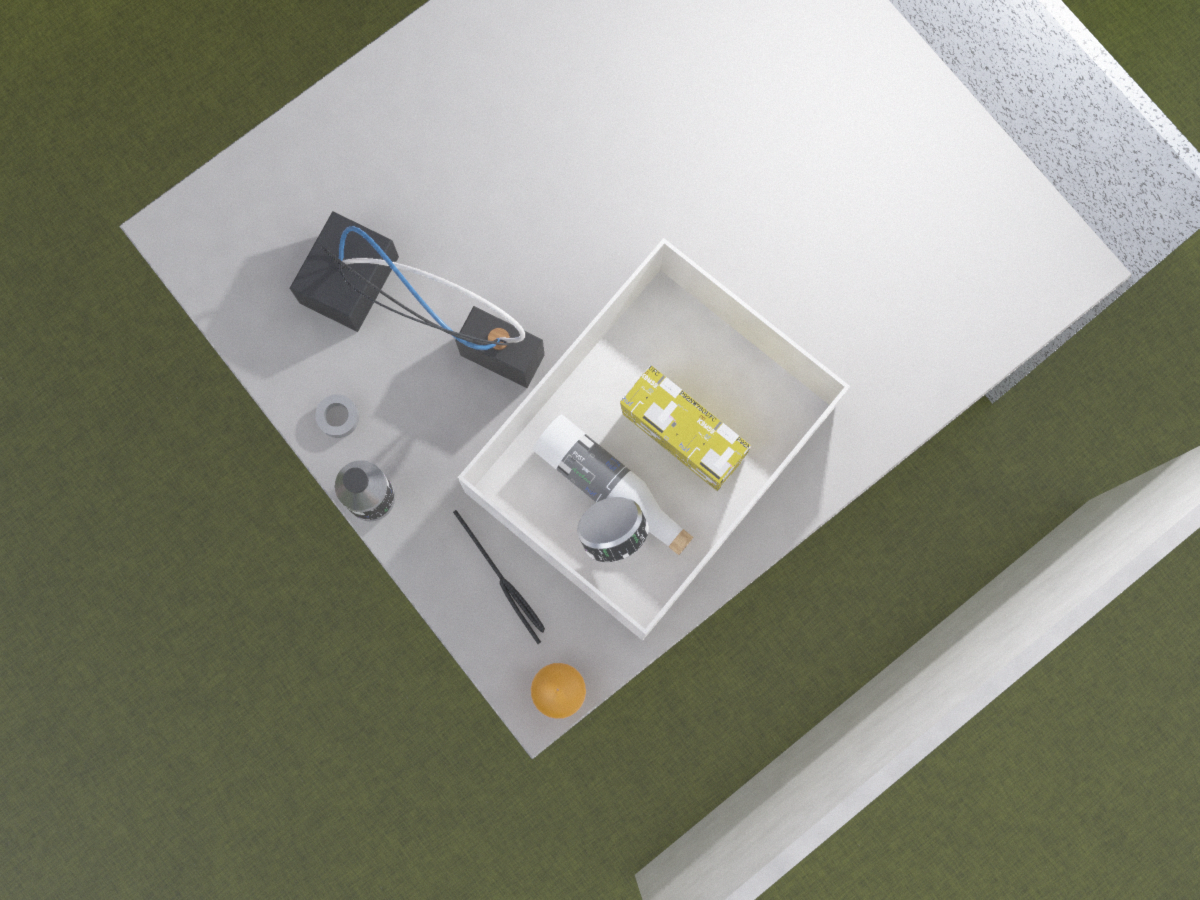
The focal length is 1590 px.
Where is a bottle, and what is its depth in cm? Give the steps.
Pixel: (604, 477)
Edges: (545, 430), (686, 546)
Size in pixels = sqrt((686 - 545)**2 + (546 - 430)**2) = 183 px
True size ~ 23.2 cm
Distance = focal length * true size / size in pixels = 1590 * 23.2 / 183 = 201.6 cm
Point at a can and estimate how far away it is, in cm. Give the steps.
Pixel: (612, 529)
Edges: (582, 544), (643, 514)
Size in pixels = sqrt((643 - 582)**2 + (544 - 514)**2) = 68 px
True size ~ 8.3 cm
Distance = focal length * true size / size in pixels = 1590 * 8.3 / 68 = 194.1 cm
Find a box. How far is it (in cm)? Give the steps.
Pixel: (684, 428)
Edges: (633, 386), (735, 469)
Size in pixels = sqrt((735 - 633)**2 + (469 - 386)**2) = 132 px
True size ~ 16.3 cm
Distance = focal length * true size / size in pixels = 1590 * 16.3 / 132 = 196.3 cm
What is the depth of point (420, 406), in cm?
209.4
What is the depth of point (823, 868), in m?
2.750
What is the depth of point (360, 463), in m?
1.970
